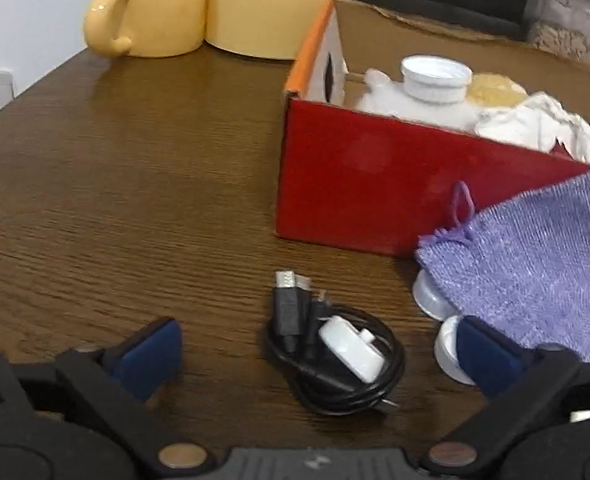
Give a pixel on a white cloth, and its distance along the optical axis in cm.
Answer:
(545, 125), 23.0 cm

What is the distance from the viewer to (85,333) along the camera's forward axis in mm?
163

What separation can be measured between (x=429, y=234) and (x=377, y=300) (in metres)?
0.04

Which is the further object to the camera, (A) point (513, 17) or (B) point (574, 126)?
(A) point (513, 17)

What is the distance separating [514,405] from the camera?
7.3 centimetres

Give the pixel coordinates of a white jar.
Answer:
[424, 91]

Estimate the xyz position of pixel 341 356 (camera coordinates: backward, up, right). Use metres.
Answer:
(-0.143, -0.037, 0.015)

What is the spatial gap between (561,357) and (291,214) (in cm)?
13.7

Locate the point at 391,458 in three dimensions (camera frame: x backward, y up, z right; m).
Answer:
(-0.061, -0.032, 0.014)

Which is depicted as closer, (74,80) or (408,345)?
(408,345)

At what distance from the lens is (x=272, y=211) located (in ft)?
0.76

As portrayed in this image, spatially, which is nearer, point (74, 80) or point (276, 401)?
point (276, 401)

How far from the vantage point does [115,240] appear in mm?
203

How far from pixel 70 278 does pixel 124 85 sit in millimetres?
210

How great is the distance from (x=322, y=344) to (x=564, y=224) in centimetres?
11.8

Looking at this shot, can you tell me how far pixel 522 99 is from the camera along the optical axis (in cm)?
24.2

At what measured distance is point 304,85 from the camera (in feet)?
0.60

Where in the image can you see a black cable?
(335, 364)

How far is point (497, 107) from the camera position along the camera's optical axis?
0.24 metres

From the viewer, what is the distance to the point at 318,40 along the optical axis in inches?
9.34
